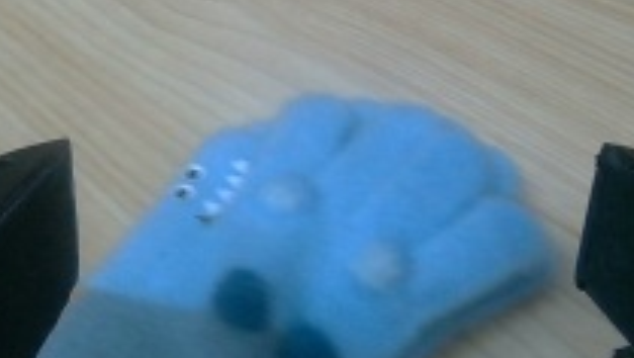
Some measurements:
(1) Report the depth value at the spot at [344, 271].
Solution: about 16.0 cm
(2) I'm checking: the spot at [535, 226] further than 10 cm from the camera? True or false?
Solution: true
(3) Tell me how far into the scene the spot at [441, 113] sits, measured from the camera.
Solution: about 19.6 cm
(4) Let me know the depth of the spot at [544, 147].
Solution: about 18.8 cm
